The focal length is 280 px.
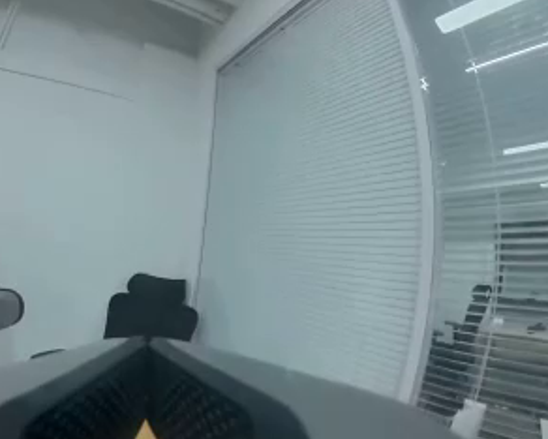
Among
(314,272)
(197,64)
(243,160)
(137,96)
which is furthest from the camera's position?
(197,64)

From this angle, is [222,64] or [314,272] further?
[222,64]

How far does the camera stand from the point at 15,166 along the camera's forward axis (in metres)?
1.056

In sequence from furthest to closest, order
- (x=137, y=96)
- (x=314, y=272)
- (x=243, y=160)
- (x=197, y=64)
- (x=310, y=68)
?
(x=197, y=64), (x=137, y=96), (x=243, y=160), (x=310, y=68), (x=314, y=272)

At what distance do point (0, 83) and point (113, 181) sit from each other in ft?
3.015

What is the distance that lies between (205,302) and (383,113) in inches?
45.84

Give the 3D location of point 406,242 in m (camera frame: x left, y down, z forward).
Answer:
(-0.362, 0.064, 0.821)

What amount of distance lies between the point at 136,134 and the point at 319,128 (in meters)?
1.093

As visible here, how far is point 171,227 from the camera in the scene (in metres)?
1.672

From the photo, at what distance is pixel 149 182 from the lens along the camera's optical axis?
157.5 cm

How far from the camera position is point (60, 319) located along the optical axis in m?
1.222

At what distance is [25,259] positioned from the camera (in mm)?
1093

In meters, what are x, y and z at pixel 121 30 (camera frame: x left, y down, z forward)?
(0.904, -1.285, 1.465)

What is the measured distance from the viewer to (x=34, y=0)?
1.064 m

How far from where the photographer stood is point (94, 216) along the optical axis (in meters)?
1.359

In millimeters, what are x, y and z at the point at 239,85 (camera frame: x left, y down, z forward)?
(148, -720, 1465)

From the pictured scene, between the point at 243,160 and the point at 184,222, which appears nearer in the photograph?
the point at 243,160

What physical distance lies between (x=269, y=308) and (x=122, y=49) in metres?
1.750

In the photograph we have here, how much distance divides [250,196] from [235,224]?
15.9 cm

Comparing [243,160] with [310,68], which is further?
[243,160]

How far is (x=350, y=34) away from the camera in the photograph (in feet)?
3.251

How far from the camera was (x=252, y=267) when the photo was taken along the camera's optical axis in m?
1.248

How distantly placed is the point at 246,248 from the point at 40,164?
1.200 m
